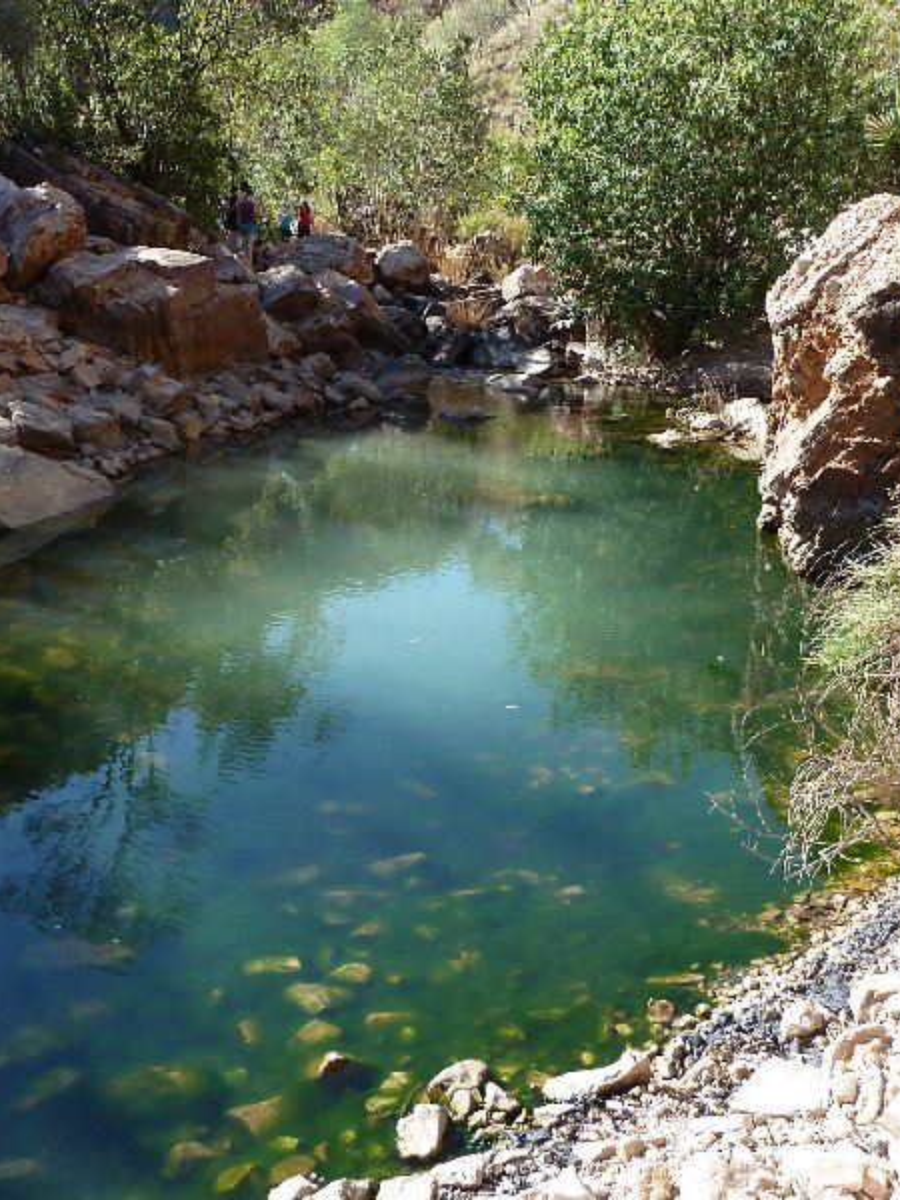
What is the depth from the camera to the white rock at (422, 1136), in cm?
470.3
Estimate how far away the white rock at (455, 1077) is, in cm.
502.0
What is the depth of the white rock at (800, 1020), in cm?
504.7
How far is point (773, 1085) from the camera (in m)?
4.395
